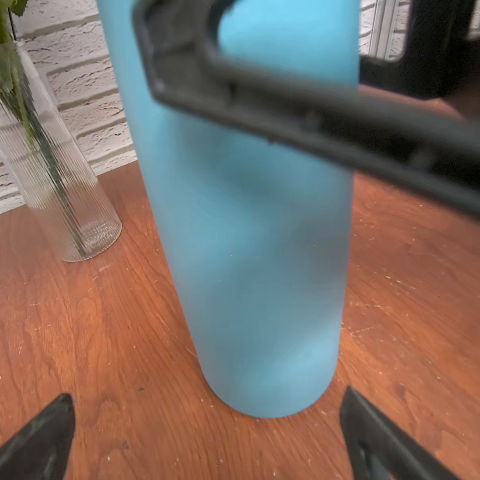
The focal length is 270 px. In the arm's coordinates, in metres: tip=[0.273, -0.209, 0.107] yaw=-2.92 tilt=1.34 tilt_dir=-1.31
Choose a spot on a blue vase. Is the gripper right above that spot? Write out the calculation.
Blue vase: pixel (251, 204)
Spot straight below the gripper: (240, 475)
Error right in the picture ≈ 0.024 m
Error up in the picture ≈ 0.042 m
Picture right, in the arm's axes = (cos(yaw), sin(yaw)) = (cos(-2.92), sin(-2.92)) = (-0.976, -0.220)
Picture up, in the arm's axes = (-sin(yaw), cos(yaw)) = (0.220, -0.976)
Move = error right * picture right + error up * picture up = 0.024 * (-0.976, -0.220) + 0.042 * (0.220, -0.976) = (-0.014, -0.046) m
Goal = tip + move = (0.273, -0.209) + (-0.014, -0.046) = (0.259, -0.255) m
Distance to move = sqrt((-0.014)^2 + (-0.046)^2) = 0.048 m
Lined up (within 0.02 m)? 0.048 >= 0.02, so no
